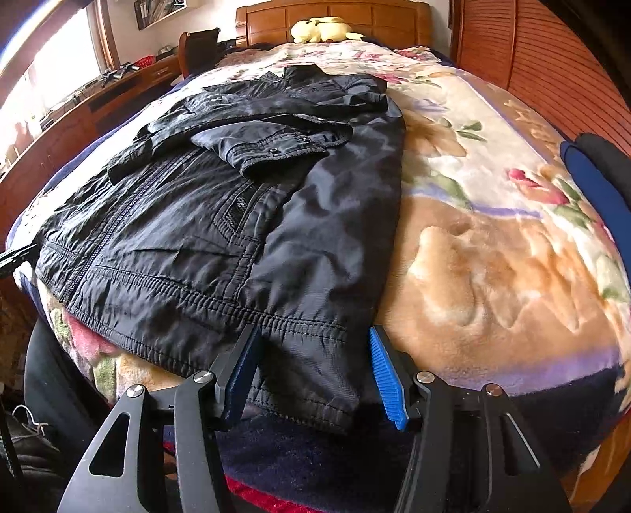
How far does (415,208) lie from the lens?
0.179m

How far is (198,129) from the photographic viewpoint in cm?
26.9

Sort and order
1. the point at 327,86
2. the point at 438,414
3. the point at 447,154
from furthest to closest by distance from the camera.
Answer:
the point at 327,86 > the point at 447,154 > the point at 438,414

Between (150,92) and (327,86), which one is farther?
(150,92)

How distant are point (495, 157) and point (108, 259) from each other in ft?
1.554

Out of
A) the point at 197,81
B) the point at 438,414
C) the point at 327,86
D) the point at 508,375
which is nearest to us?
the point at 438,414

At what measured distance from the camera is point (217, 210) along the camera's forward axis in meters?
0.178

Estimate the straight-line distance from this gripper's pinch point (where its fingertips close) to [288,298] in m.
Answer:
0.025

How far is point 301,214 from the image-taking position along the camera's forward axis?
0.556 feet

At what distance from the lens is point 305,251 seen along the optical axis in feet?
0.480

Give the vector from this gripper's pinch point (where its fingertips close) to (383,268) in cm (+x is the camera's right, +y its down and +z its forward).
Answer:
(4.0, -3.6, 1.2)

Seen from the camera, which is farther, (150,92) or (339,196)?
(150,92)

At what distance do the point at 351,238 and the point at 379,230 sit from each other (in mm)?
22

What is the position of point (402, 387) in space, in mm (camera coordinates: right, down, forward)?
(30, 40, 72)

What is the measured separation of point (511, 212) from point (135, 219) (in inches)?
14.23

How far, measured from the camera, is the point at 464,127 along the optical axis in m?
0.316

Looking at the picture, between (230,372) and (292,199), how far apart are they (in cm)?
14.3

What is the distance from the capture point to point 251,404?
0.361 feet

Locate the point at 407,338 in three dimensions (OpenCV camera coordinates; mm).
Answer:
(49, 37, 118)

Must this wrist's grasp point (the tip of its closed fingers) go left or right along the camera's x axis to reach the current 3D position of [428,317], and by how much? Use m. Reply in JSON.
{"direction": "right", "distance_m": 0.063}

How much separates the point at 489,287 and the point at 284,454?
156 millimetres

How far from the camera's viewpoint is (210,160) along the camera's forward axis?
0.808 ft

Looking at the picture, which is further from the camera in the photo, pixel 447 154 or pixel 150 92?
pixel 150 92

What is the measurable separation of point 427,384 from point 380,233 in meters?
0.103

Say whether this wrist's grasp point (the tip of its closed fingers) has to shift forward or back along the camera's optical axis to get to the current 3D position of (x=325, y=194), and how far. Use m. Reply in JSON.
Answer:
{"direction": "forward", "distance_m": 0.052}

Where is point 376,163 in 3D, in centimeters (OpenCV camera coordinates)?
(5.7, -9.4, 20.3)

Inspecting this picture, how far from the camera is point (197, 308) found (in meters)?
0.131
